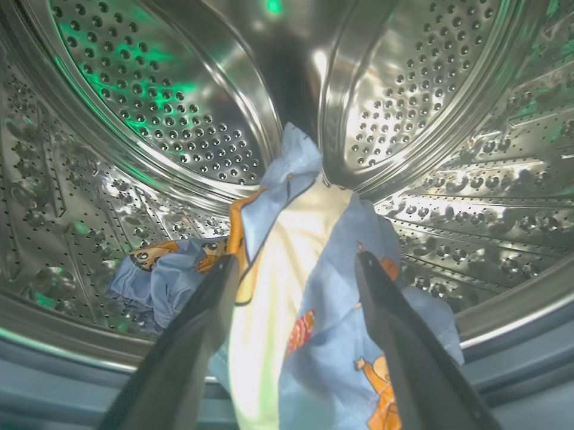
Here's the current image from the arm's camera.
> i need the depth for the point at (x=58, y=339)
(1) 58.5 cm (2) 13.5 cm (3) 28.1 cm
(2) 13.5 cm
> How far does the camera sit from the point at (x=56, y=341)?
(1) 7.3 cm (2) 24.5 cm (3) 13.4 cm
(3) 13.4 cm
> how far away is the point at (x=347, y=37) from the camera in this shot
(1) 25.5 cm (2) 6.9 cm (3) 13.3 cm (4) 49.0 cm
(1) 25.5 cm
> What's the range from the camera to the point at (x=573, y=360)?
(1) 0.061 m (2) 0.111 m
(2) 0.111 m
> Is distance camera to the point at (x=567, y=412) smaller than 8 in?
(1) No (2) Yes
(2) Yes
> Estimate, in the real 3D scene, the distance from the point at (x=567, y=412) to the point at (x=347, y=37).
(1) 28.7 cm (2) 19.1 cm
(1) 28.7 cm
